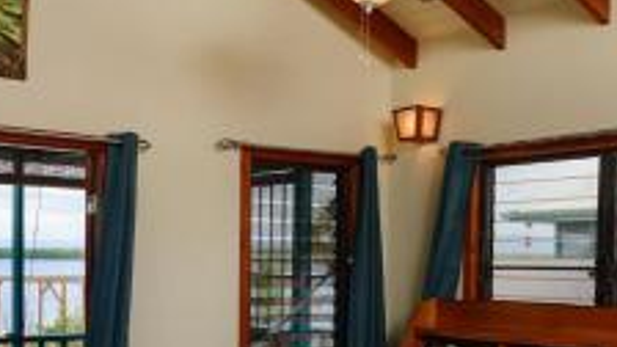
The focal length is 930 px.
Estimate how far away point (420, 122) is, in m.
4.621
